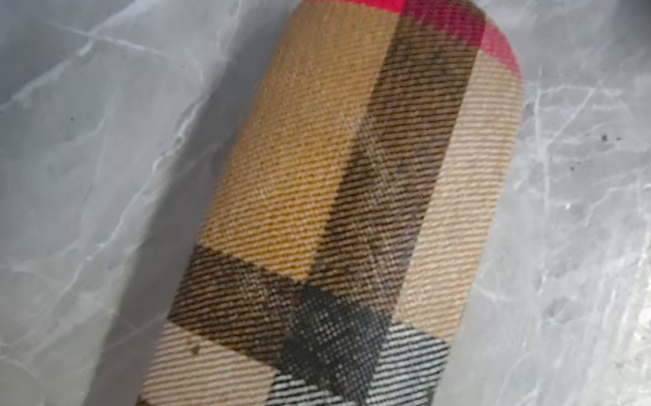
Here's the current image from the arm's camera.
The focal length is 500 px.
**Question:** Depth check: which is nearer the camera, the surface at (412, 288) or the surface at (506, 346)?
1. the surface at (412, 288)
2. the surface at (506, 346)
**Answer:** 1

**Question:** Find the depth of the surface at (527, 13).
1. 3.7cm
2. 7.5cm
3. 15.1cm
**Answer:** 3

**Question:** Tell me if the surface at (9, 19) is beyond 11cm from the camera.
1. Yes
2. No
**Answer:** 1

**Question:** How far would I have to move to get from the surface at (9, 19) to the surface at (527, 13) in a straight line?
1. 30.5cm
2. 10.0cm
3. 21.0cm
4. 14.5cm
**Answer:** 4

